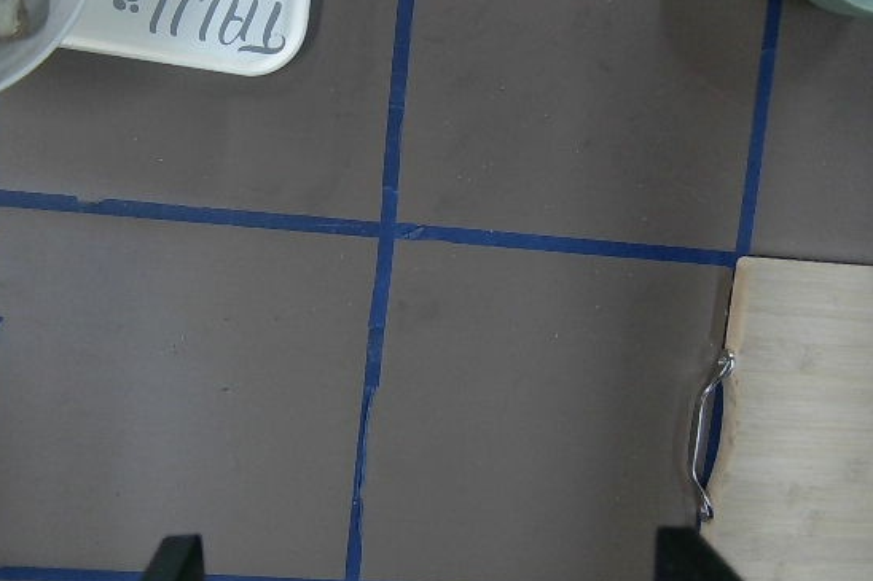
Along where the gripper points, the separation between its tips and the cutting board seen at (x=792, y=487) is 32.8cm.
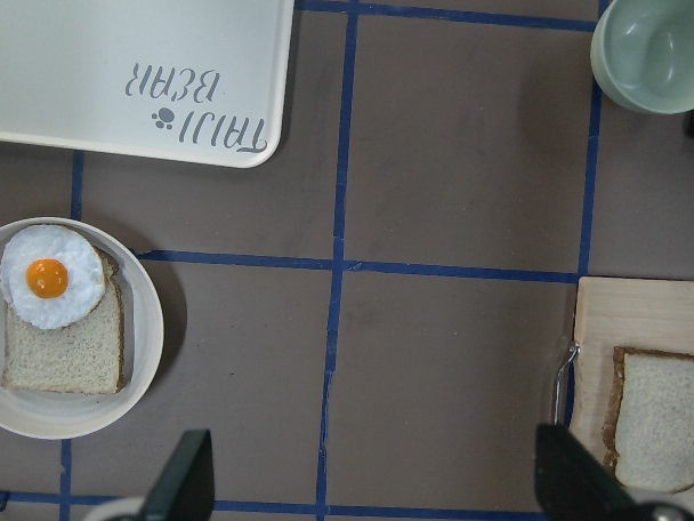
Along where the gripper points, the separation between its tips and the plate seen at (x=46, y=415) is 31.8cm.
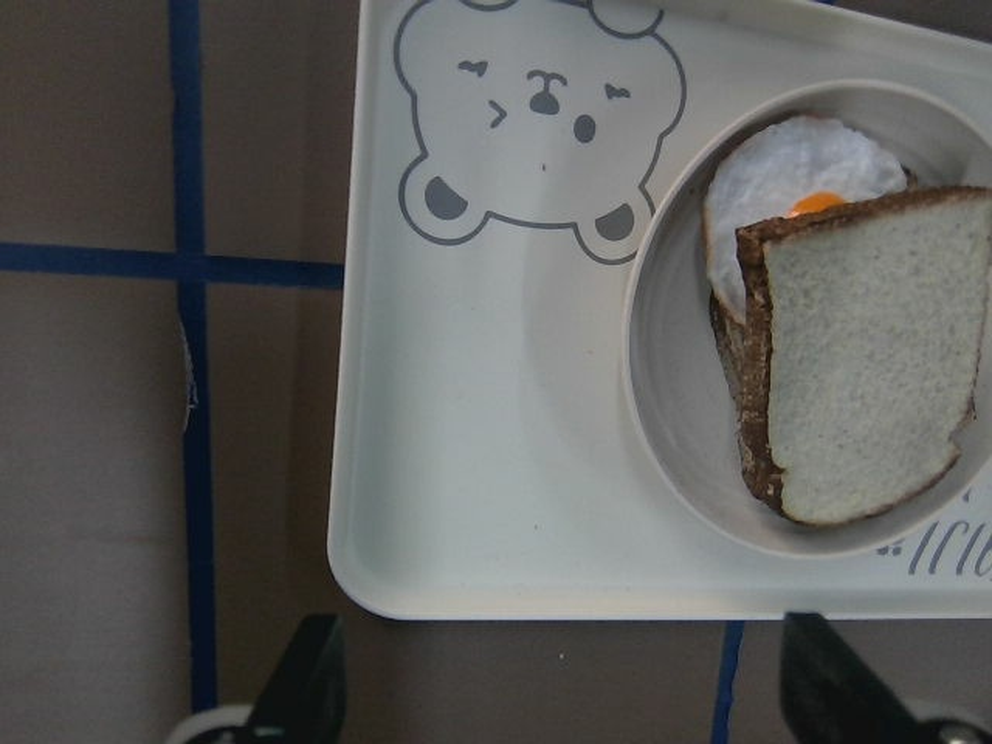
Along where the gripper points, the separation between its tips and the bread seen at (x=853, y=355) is 12.2cm.
